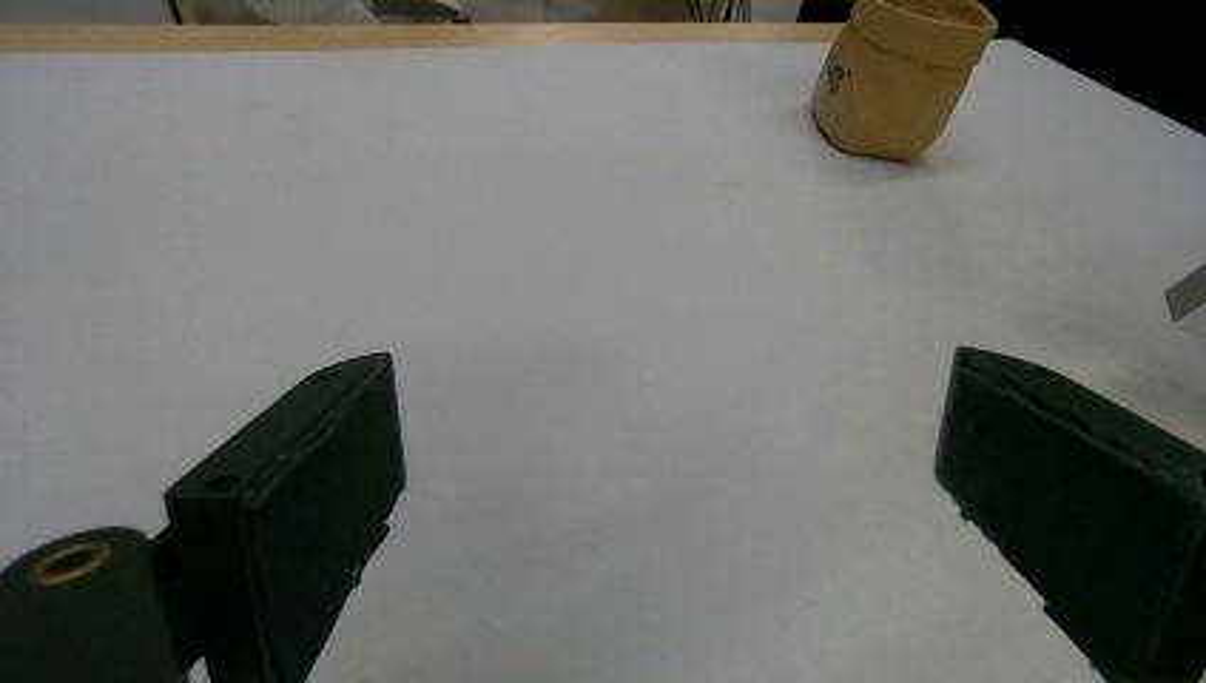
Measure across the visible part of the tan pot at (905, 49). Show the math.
Real size: about 7.1 cm
Edge pixels: (836, 40), (956, 99)
Apparent size = sqrt((956 - 836)^2 + (99 - 40)^2) = 134 px
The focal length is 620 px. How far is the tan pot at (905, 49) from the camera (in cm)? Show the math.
Distance = focal length * real size / apparent size = 620 * 7.1 / 134 = 32.9 cm
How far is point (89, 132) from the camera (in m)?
0.261
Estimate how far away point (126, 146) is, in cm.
25.9
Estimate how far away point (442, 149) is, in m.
0.293
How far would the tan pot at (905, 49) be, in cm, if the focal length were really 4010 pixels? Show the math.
Distance = focal length * real size / apparent size = 4010 * 7.1 / 134 = 212.5 cm
